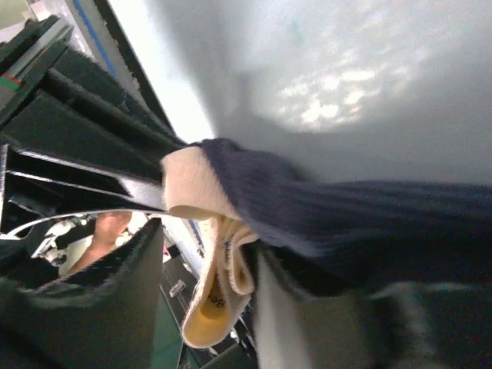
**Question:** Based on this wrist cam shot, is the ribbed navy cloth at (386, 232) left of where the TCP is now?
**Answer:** No

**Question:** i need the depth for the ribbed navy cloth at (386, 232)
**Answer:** 68 millimetres

